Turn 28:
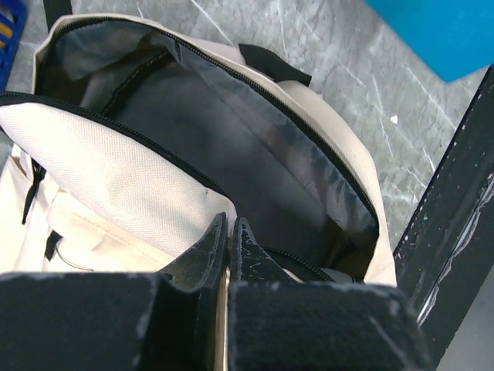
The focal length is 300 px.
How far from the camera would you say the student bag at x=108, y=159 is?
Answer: The camera sees the student bag at x=108, y=159 at a depth of 145 millimeters.
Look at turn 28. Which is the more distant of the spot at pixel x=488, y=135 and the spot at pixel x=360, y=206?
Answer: Looking at the spot at pixel x=488, y=135 and the spot at pixel x=360, y=206, the one further back is the spot at pixel x=488, y=135.
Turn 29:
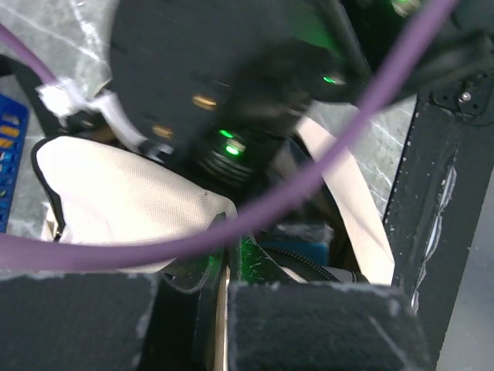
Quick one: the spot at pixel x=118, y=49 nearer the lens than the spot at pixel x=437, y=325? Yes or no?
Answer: yes
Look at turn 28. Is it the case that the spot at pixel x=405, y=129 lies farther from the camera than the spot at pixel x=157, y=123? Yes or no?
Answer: yes
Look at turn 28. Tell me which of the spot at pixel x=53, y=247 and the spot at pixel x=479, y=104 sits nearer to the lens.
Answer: Looking at the spot at pixel x=53, y=247 and the spot at pixel x=479, y=104, the camera sits closer to the spot at pixel x=53, y=247.
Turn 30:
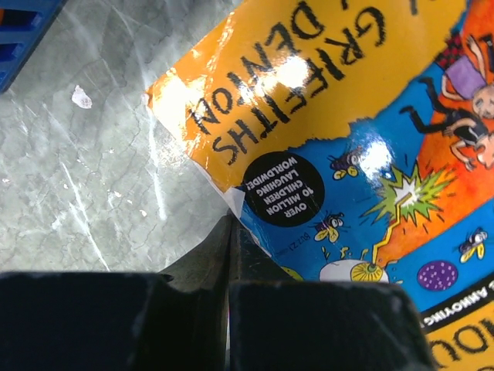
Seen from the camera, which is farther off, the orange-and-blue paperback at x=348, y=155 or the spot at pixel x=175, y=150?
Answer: Measured from the camera, the farther of the orange-and-blue paperback at x=348, y=155 and the spot at pixel x=175, y=150 is the spot at pixel x=175, y=150.
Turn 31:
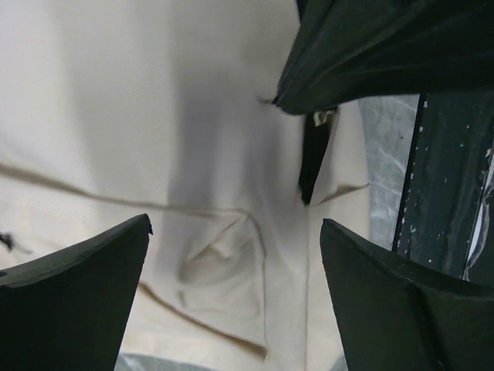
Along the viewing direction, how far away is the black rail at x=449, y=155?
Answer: From where the picture was taken, the black rail at x=449, y=155 is about 260 millimeters away.
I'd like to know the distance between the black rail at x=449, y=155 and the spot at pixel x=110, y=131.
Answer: The estimated distance from the spot at pixel x=110, y=131 to the black rail at x=449, y=155 is 268 millimeters.
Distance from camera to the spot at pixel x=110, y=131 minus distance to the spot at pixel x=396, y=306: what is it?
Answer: Relative to the camera, the spot at pixel x=110, y=131 is deeper than the spot at pixel x=396, y=306 by 87 millimeters.
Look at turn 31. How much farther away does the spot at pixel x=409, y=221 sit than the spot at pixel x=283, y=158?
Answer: Measured from the camera, the spot at pixel x=409, y=221 sits behind the spot at pixel x=283, y=158 by 100 millimeters.
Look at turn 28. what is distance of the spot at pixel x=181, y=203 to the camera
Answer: The spot at pixel x=181, y=203 sits 148 millimeters from the camera.
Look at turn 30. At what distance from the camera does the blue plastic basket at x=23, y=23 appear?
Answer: The blue plastic basket at x=23, y=23 is at a depth of 113 millimeters.
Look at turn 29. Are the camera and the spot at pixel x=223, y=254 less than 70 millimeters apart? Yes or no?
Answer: no
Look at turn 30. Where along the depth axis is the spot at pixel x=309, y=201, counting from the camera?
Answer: The z-distance from the camera to the spot at pixel x=309, y=201 is 116 millimeters.
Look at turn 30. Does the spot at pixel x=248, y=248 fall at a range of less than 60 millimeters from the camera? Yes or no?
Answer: no
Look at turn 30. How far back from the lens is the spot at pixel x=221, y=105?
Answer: The spot at pixel x=221, y=105 lies at roughly 111 millimeters from the camera.
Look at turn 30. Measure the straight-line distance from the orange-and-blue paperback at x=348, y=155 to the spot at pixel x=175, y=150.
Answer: The distance from the orange-and-blue paperback at x=348, y=155 to the spot at pixel x=175, y=150 is 79 millimeters.
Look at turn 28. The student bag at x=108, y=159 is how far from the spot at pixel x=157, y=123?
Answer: The straight-line distance between the spot at pixel x=157, y=123 and the student bag at x=108, y=159 is 160 millimeters.
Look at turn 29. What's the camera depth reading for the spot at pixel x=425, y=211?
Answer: The z-distance from the camera to the spot at pixel x=425, y=211 is 386 millimeters.
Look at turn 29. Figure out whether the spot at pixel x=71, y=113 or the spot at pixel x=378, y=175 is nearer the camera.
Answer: In the depth comparison of the spot at pixel x=378, y=175 and the spot at pixel x=71, y=113, the closer one is the spot at pixel x=71, y=113.
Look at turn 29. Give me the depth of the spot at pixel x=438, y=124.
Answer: The camera's distance to the spot at pixel x=438, y=124 comes out to 384 millimeters.
